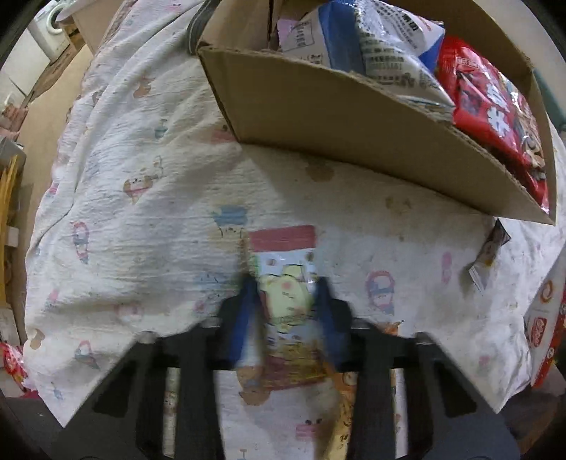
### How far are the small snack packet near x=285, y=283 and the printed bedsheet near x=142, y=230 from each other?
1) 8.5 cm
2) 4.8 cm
1)

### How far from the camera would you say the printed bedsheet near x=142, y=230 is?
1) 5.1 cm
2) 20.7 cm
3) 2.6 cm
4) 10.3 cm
4)

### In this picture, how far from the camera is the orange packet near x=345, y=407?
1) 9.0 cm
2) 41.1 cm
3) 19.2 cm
1)

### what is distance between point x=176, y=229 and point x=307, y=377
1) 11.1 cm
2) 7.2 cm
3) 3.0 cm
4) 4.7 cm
1)

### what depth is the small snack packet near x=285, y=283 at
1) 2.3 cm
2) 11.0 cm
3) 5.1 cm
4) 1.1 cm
2)

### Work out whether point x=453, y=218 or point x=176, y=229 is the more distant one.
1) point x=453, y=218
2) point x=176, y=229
1)

